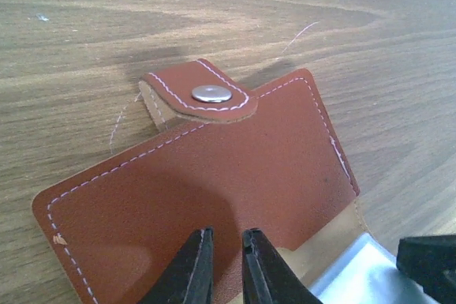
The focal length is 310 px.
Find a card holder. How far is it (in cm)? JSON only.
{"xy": [255, 159], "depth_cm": 10.8}
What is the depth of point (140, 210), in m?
0.090
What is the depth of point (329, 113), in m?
0.137
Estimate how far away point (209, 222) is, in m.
0.098
